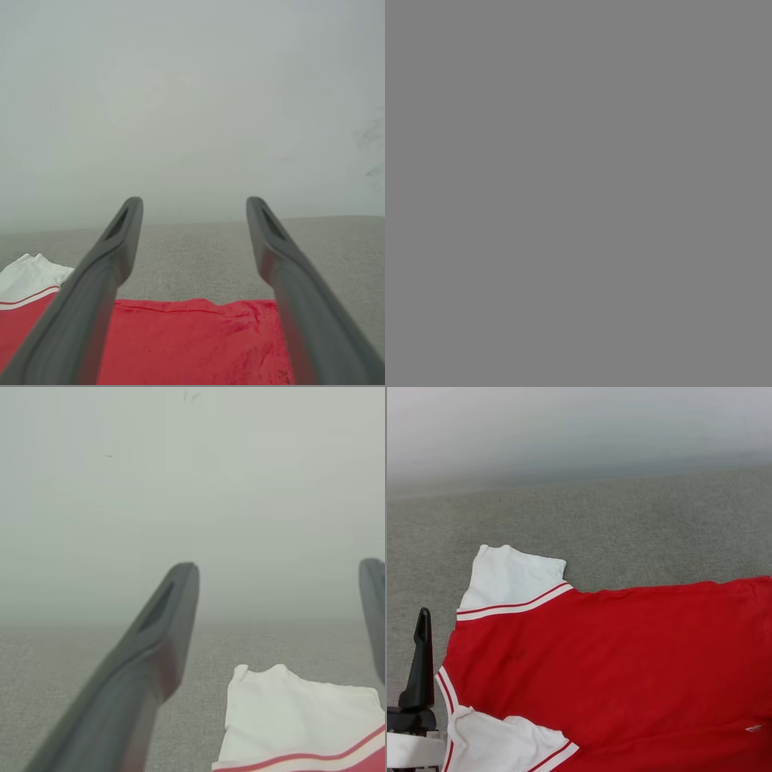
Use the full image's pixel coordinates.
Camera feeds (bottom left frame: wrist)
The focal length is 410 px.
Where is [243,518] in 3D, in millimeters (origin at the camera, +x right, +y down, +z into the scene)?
(78, -95, 627)

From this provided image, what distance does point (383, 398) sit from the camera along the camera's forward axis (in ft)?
1.790

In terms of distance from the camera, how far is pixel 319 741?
0.316 metres

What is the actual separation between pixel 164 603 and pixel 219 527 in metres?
0.547

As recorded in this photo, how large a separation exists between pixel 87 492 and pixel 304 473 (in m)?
0.316

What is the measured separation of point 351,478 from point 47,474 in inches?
17.45

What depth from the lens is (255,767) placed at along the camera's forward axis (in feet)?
0.983

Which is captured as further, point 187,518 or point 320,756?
point 187,518

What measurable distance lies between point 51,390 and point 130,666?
577mm

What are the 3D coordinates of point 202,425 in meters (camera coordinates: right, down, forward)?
(0.014, -0.219, 0.574)

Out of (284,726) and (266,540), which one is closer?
(284,726)

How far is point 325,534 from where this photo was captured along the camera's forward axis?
634mm

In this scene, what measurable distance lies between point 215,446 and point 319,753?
1.428 ft

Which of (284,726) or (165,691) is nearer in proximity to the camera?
(165,691)

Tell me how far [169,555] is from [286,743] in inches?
15.19

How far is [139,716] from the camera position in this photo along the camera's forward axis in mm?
79

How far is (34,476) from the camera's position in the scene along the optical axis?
61.3 centimetres

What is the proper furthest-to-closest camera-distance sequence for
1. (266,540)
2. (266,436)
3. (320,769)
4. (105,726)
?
(266,540)
(266,436)
(320,769)
(105,726)

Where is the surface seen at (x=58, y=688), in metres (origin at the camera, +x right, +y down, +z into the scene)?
(-0.112, 0.093, 0.396)

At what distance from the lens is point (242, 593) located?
0.677 metres

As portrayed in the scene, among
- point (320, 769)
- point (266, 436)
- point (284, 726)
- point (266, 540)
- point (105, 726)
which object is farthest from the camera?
point (266, 540)

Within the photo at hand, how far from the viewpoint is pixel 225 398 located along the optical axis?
558 mm

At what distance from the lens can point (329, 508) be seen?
61.7 cm
